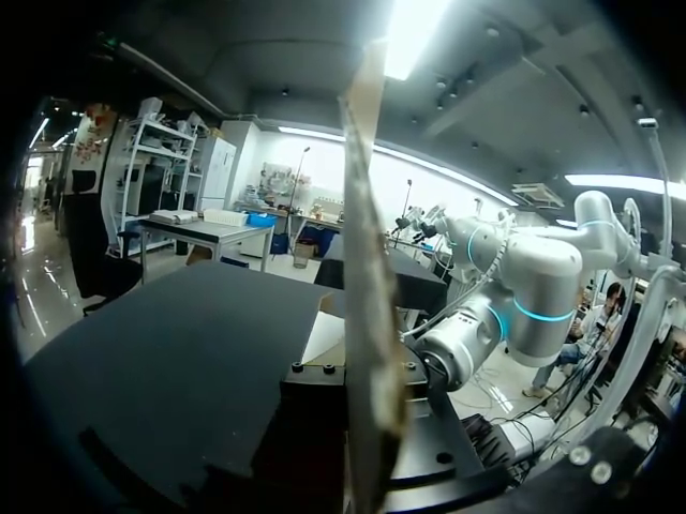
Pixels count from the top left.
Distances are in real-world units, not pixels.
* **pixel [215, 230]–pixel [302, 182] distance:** 3.6 m.
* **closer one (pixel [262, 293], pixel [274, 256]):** Pixel [262, 293].
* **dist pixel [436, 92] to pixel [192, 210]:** 4.3 m.
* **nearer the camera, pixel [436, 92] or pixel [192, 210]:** Pixel [436, 92].
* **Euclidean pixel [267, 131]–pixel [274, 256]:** 2.9 m.
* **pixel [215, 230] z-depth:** 1.2 m.
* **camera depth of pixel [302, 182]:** 4.4 m.
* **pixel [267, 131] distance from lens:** 4.1 m.
